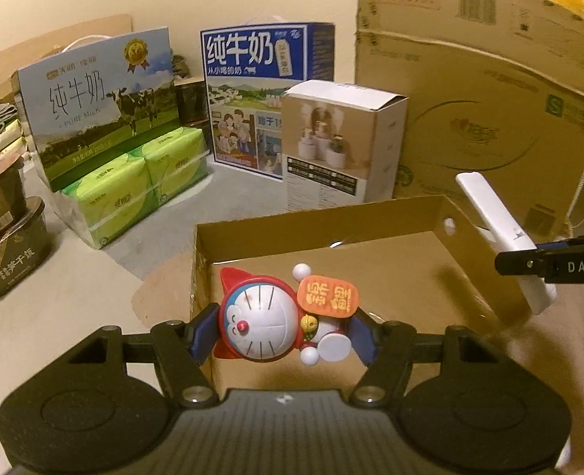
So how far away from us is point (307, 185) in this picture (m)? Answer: 0.399 metres.
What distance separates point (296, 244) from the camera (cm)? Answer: 36.5 centimetres.
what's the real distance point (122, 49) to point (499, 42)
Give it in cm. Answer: 54.0 centimetres.
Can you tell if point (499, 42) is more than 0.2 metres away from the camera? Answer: Yes.
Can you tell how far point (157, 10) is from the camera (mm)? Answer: 1077 millimetres.
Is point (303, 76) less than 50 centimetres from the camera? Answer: Yes.
